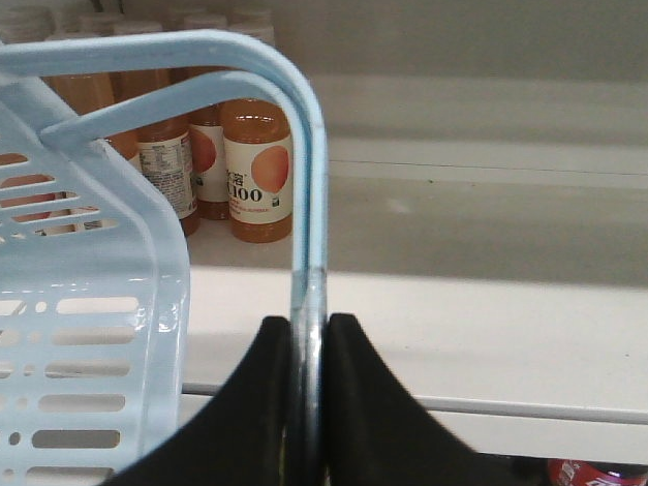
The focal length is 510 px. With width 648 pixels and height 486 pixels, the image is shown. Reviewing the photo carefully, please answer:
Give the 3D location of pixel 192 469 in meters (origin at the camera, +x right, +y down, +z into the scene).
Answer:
(-0.016, 0.027, 0.062)

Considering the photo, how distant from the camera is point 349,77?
593 mm

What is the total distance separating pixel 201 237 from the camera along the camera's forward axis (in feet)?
1.71

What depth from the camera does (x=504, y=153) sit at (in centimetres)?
62.2

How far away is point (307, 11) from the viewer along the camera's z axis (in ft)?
1.84

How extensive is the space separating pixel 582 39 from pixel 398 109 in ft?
0.67

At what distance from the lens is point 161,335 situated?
24.0 centimetres

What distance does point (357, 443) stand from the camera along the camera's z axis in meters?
0.08

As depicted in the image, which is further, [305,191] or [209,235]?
[209,235]

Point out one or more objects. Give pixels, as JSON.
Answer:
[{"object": "light blue basket", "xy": [87, 305]}]

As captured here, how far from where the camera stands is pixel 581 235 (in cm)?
54.6

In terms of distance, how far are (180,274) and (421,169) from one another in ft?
1.50

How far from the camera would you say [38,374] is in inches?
10.28

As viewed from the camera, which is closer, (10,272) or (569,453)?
(10,272)

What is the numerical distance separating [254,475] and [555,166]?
2.106 feet

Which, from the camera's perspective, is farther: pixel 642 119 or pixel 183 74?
pixel 642 119

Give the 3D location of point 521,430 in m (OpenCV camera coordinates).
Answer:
(0.132, 0.125, 0.351)
